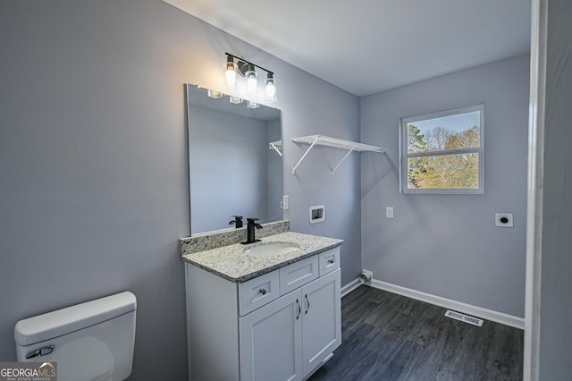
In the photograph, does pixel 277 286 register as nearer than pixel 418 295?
Yes

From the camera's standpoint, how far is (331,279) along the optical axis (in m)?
1.90

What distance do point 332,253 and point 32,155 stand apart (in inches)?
70.9

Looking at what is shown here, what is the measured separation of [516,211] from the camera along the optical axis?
231 centimetres

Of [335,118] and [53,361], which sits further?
[335,118]

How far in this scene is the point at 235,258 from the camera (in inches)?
61.7

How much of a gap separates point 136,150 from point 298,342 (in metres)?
1.52

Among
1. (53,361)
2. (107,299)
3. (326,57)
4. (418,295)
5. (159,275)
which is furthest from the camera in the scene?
(418,295)

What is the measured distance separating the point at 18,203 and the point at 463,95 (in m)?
3.45

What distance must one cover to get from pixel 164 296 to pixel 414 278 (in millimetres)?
2613

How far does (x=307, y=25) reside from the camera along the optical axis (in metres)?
1.80

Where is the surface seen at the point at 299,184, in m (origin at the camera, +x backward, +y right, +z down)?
(-2.47, 0.13, -0.06)

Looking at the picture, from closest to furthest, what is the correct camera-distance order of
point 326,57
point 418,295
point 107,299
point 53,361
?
point 53,361, point 107,299, point 326,57, point 418,295

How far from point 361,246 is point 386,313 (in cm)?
87

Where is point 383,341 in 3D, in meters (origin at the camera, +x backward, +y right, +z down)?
(-2.18, 0.84, 1.29)

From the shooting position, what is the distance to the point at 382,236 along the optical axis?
3137 millimetres

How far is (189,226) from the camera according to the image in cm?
168

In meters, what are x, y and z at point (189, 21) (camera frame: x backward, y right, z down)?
(-1.65, -0.62, -1.09)

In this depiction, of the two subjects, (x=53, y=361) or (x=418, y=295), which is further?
(x=418, y=295)

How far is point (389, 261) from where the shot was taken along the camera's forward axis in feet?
10.1

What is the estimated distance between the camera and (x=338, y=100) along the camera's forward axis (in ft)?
9.64

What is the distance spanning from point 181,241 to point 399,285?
2571mm

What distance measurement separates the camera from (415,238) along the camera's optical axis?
289cm
